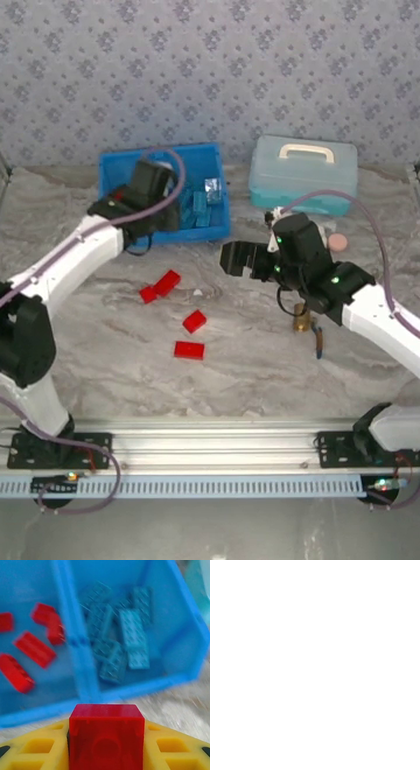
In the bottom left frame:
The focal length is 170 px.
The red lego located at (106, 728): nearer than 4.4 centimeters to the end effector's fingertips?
yes

